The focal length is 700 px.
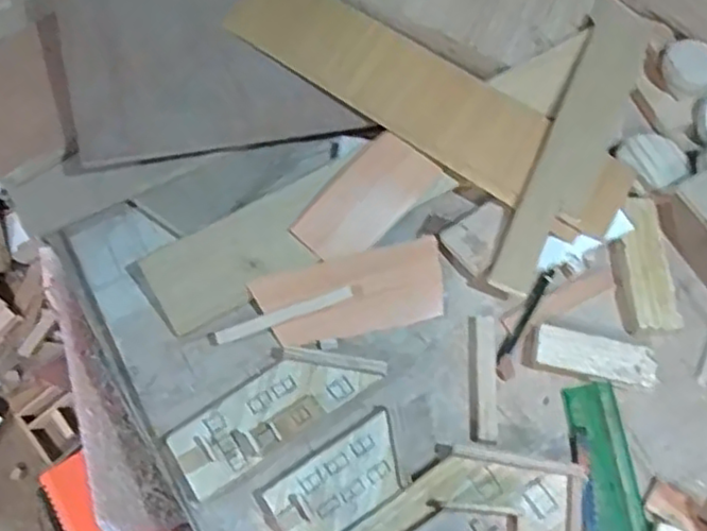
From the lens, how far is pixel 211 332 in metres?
0.68

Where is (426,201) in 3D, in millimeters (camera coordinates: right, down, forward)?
(77, -68, 739)

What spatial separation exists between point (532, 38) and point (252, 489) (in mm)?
564

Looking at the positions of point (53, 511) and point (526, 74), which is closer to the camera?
point (526, 74)

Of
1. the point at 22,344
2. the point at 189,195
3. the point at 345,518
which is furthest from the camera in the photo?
the point at 22,344

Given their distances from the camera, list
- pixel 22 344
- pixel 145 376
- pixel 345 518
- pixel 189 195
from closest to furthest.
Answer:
pixel 345 518
pixel 145 376
pixel 189 195
pixel 22 344

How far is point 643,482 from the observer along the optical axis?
0.63 metres

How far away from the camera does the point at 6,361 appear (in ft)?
4.64

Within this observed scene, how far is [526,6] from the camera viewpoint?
31.99 inches

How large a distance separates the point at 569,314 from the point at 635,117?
0.27m

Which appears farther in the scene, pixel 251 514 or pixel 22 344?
pixel 22 344

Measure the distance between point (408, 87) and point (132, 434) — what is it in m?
0.47

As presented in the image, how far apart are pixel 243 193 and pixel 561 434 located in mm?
400

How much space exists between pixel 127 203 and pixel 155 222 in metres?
0.03

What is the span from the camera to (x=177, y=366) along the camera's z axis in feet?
2.19

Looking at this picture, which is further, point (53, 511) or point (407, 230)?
point (53, 511)

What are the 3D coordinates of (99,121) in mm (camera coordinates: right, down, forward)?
(-256, -145, 703)

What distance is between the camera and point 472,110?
0.75 metres

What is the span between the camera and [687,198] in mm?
718

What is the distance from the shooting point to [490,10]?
0.80m

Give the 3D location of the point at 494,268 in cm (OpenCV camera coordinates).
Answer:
(14.2, 0.3, 70.2)

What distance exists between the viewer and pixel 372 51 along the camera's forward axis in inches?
29.32

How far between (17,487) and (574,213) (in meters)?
1.16
